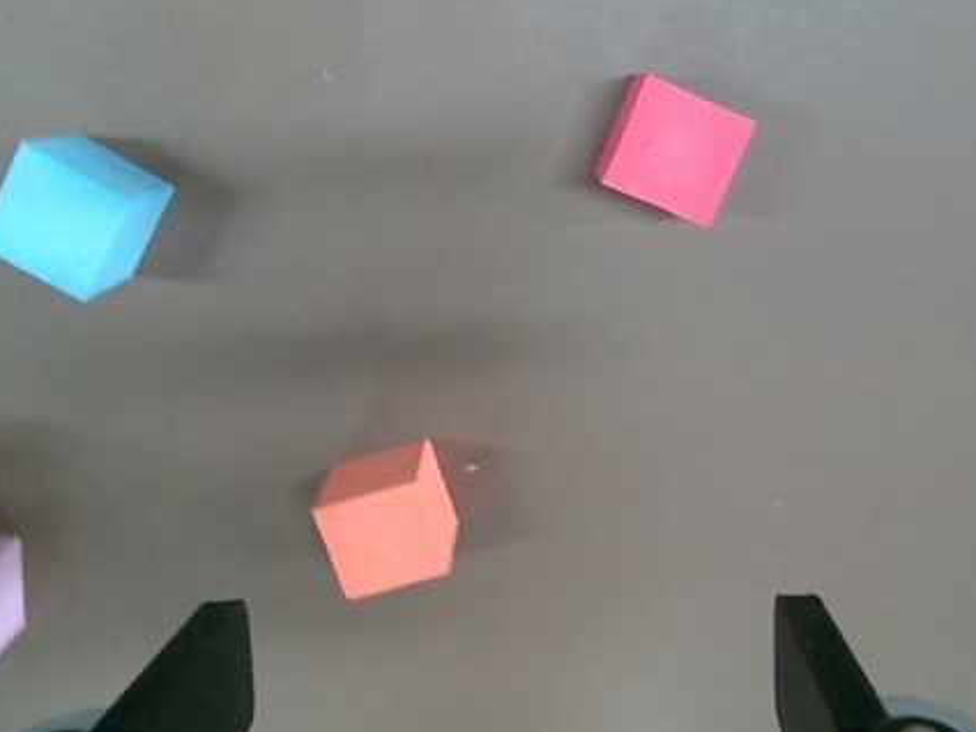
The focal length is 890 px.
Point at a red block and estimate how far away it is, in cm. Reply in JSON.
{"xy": [385, 514], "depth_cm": 49.7}
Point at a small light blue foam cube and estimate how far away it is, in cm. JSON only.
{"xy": [77, 210], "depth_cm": 45.0}
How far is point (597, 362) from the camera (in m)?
0.540
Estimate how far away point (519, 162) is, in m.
0.509
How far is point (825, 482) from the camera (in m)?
0.565
